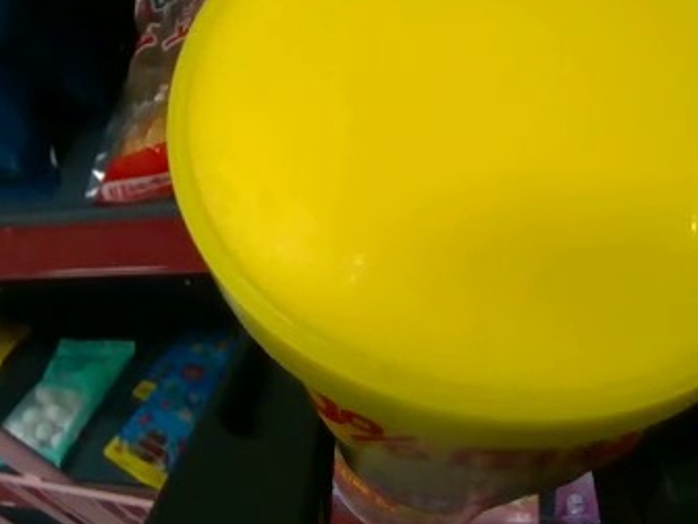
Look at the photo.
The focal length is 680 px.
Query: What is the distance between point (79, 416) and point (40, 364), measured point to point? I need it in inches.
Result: 5.8 inches
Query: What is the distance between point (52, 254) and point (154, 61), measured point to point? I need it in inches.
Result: 6.2 inches
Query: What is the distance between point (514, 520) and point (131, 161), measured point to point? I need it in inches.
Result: 18.8 inches
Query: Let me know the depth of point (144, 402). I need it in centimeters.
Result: 86.5 centimeters
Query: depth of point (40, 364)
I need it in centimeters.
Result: 98.3 centimeters
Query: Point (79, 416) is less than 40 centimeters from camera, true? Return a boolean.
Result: false
